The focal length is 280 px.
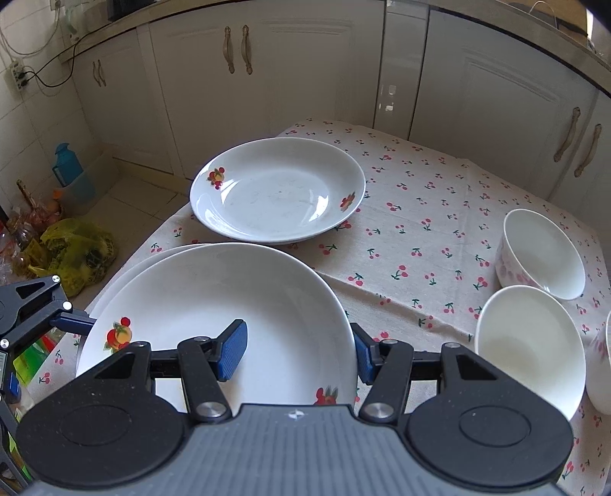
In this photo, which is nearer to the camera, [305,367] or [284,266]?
[305,367]

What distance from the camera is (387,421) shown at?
0.179 feet

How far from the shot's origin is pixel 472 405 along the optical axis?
53mm

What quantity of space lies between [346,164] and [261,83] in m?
0.519

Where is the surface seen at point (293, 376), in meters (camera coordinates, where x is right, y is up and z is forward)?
(-0.001, -0.060, 0.140)

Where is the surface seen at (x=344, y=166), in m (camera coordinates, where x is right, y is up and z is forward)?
(0.055, 0.107, 0.306)

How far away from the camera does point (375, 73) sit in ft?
1.639

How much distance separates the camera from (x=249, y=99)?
69.8 cm

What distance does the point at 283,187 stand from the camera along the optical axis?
1.049ft

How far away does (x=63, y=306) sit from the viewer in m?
0.155

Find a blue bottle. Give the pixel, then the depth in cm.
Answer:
(67, 164), 103.6 cm

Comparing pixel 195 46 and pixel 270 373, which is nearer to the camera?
pixel 270 373

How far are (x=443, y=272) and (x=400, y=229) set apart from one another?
2.53 inches

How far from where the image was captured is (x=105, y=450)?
0.121 feet

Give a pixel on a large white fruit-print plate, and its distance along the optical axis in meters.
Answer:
[229,305], 0.175 meters

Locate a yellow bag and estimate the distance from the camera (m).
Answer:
[76, 248], 0.833 m

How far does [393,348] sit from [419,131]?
0.611 meters

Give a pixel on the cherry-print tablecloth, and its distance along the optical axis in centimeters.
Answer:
[412,229], 27.8 centimeters

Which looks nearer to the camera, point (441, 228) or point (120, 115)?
point (441, 228)

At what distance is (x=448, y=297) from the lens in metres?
0.224

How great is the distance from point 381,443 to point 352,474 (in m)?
0.011
